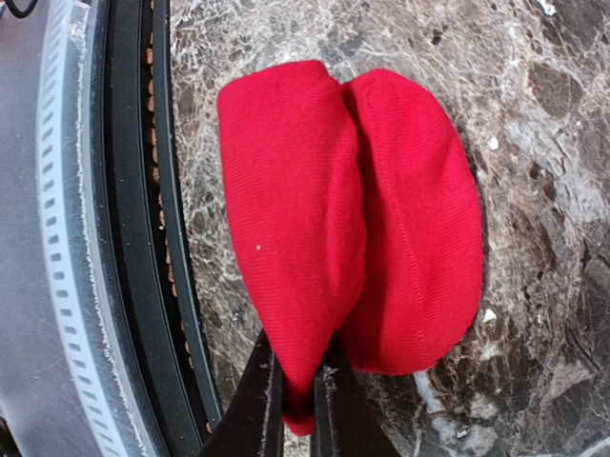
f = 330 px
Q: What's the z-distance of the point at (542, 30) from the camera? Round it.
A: About 6cm.
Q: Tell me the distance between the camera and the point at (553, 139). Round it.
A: About 7cm.
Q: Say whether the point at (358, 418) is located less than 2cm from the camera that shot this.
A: Nope.
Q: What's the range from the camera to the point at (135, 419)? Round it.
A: About 14cm.
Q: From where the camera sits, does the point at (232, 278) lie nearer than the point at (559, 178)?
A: Nope.
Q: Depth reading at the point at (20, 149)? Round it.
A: About 18cm.
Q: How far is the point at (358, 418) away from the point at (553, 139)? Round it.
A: About 8cm.
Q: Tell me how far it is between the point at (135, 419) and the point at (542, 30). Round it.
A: About 24cm.
